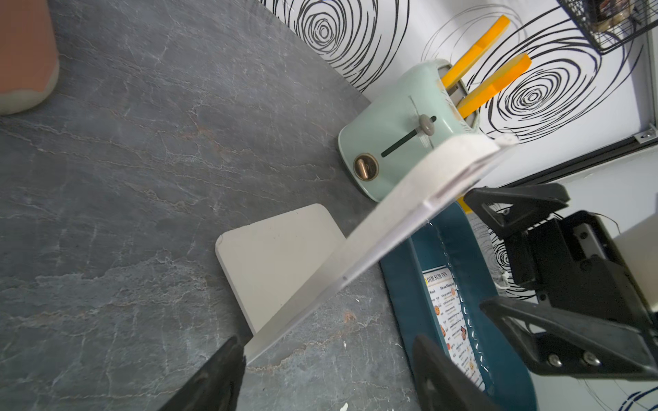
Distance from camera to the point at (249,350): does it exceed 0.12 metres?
yes
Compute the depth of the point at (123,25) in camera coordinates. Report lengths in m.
0.224 metres
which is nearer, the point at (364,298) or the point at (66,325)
the point at (66,325)
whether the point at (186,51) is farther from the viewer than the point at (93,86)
yes
